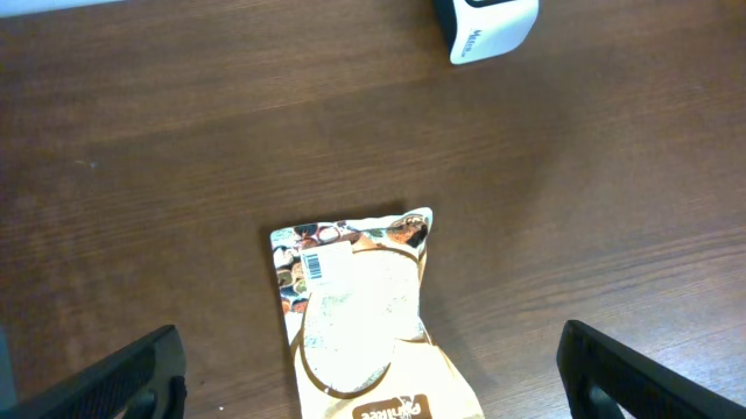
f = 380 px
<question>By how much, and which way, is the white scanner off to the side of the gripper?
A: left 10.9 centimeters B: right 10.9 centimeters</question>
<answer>B</answer>
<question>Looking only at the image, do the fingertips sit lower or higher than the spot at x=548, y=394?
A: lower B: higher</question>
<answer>B</answer>
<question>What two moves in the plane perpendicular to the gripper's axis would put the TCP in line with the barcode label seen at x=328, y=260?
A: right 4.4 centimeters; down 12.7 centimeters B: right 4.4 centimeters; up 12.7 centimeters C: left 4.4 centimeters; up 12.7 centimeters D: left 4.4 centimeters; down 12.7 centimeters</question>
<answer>D</answer>
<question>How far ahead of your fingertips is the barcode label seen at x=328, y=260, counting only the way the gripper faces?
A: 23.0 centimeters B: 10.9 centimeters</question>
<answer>A</answer>
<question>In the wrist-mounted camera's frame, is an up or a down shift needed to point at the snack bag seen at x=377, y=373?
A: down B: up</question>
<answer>A</answer>
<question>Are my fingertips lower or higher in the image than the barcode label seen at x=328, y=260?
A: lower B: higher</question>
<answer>A</answer>
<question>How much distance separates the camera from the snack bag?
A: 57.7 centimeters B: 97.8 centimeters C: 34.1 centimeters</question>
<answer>C</answer>
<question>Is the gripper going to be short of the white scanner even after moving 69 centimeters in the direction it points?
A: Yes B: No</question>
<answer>B</answer>
